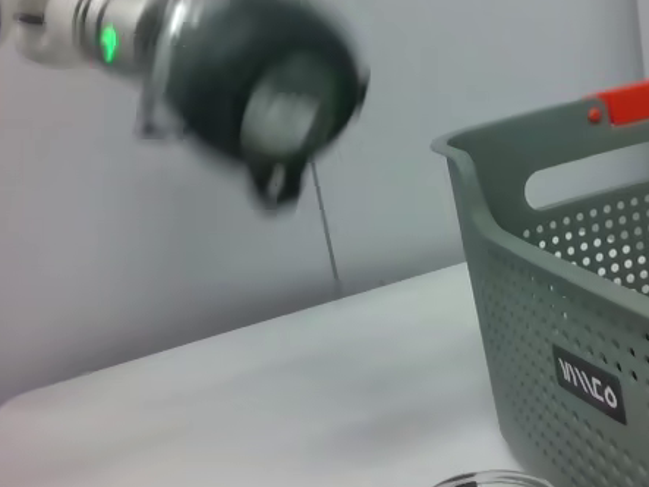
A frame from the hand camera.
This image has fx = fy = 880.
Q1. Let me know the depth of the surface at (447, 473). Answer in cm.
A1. approx. 54.6 cm

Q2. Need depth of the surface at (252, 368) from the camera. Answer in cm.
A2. approx. 75.6 cm

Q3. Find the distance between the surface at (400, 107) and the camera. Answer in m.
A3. approx. 0.880 m

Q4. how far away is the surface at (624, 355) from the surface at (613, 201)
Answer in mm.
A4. approx. 248 mm

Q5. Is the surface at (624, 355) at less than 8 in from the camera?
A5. no

